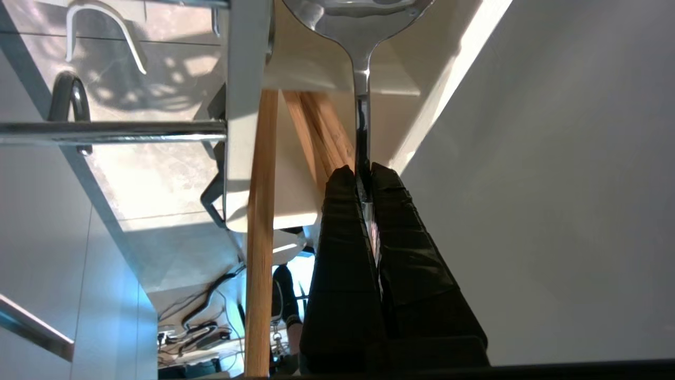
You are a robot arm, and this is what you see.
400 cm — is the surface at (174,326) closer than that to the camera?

yes

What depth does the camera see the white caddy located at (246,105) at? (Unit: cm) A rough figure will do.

11 cm

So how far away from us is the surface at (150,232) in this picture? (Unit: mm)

1090 mm

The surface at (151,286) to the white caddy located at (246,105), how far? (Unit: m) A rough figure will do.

1.48 m

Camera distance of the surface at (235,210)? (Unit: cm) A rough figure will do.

15 cm

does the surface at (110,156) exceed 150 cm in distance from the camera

no

